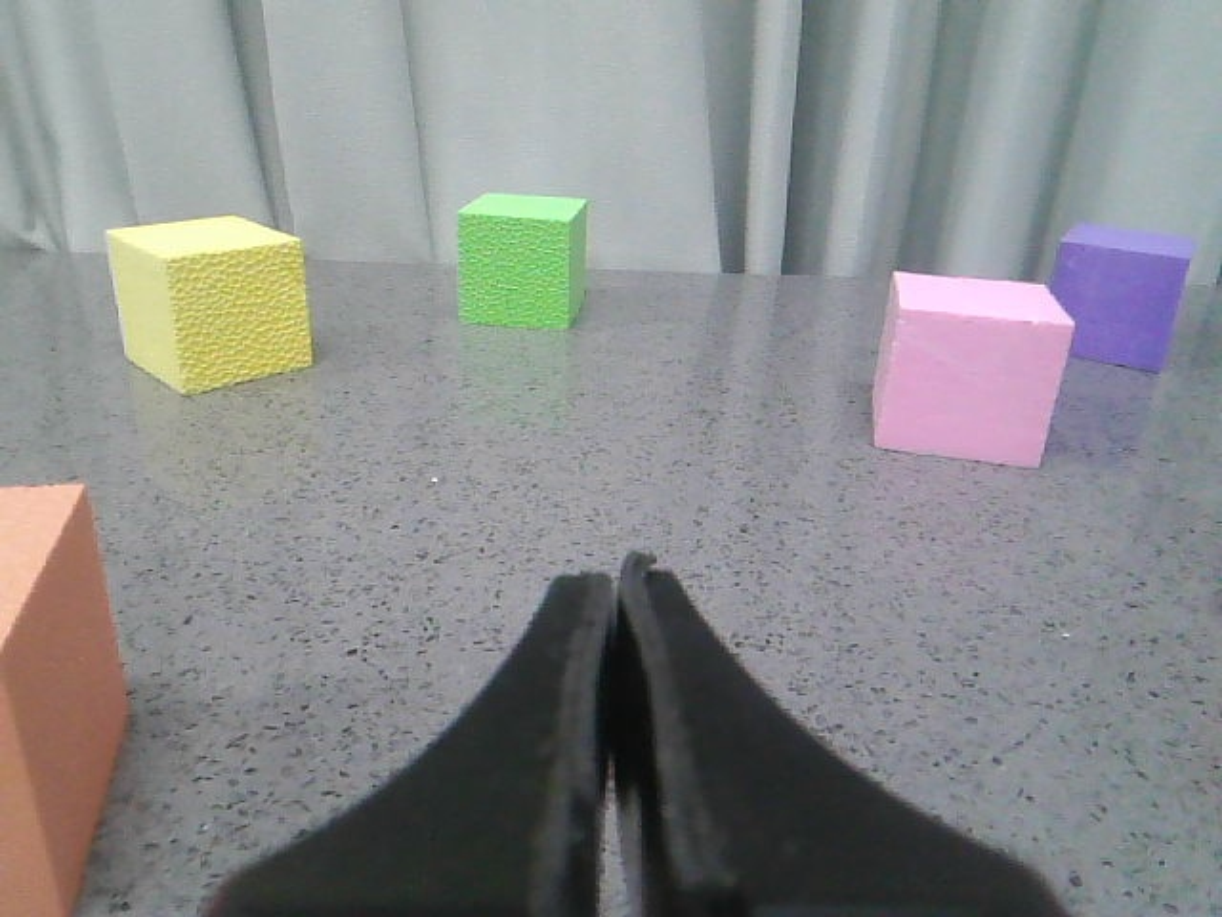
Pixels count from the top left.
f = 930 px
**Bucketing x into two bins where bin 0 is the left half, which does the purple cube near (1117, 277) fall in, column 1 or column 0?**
column 1

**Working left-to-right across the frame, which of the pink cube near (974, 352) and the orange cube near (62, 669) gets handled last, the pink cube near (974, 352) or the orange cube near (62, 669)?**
the pink cube

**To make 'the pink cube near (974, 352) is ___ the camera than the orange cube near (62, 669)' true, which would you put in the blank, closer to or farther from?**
farther from

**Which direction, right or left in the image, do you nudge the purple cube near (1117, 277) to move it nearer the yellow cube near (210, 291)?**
left

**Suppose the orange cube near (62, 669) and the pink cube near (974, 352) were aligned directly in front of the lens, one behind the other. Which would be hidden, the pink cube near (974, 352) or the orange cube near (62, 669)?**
the pink cube

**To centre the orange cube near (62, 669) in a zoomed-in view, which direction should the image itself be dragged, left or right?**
right

